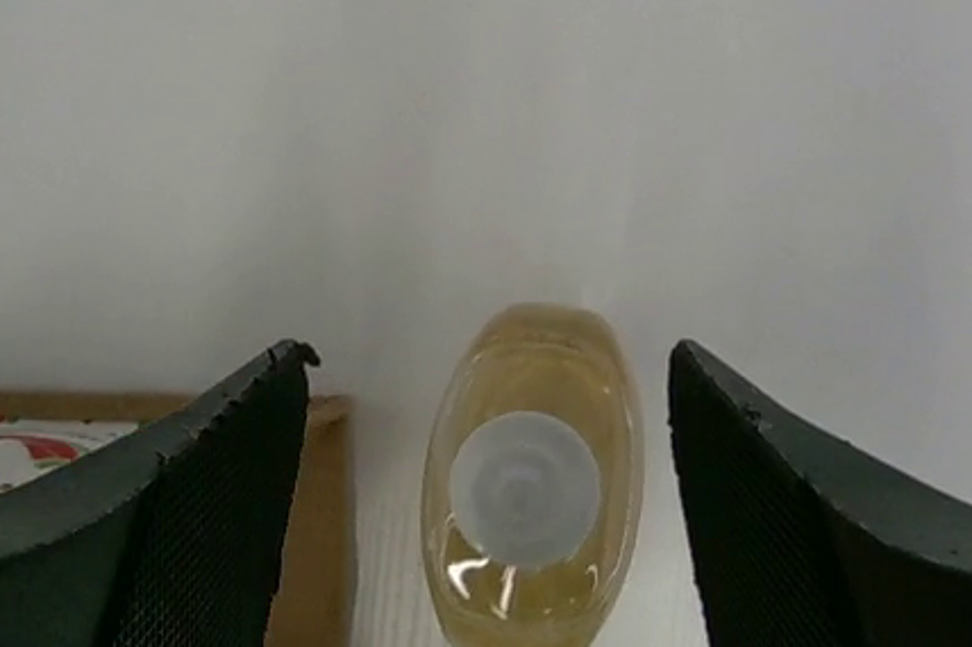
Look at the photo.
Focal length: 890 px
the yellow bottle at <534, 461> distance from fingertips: 3.3 centimetres
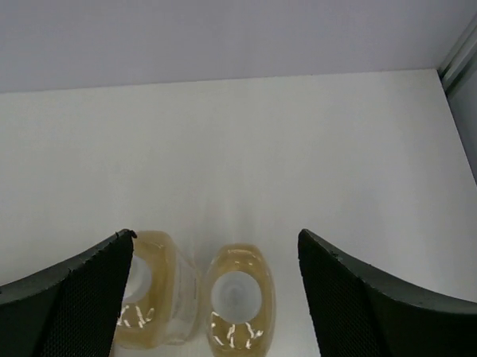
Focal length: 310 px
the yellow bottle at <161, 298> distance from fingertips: 9.8 centimetres
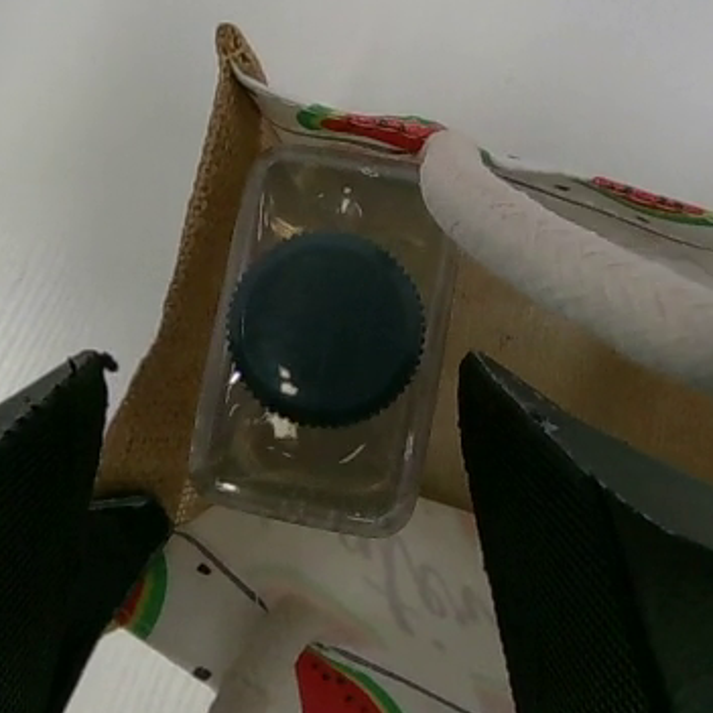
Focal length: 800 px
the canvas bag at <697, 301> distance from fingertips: 8.1 centimetres
